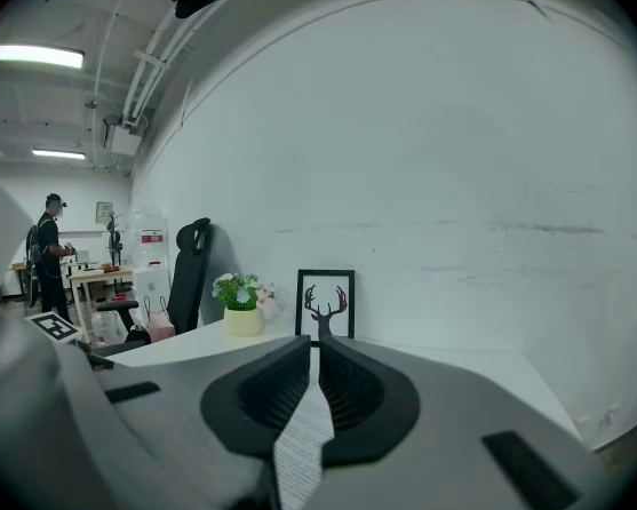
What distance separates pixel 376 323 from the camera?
1.407ft

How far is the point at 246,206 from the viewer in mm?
642

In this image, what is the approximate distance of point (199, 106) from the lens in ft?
3.007

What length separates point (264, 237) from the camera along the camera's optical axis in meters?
0.600

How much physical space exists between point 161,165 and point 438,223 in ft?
7.850

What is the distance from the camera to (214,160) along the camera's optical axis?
2.512 ft

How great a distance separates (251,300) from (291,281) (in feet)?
0.483

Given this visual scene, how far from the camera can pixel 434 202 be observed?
35.1 cm

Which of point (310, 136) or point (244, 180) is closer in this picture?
point (310, 136)

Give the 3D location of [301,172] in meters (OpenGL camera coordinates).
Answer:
(-0.054, 0.265, -0.516)

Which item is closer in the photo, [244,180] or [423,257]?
[423,257]

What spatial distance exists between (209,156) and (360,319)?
1087 mm

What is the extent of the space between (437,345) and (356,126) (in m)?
0.628

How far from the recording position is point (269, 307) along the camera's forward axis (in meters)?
0.464

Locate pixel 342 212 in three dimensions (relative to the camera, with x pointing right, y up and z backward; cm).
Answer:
(6.6, 11.7, -46.0)

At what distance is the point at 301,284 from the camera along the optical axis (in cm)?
45.3

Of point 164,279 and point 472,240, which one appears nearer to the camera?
point 472,240
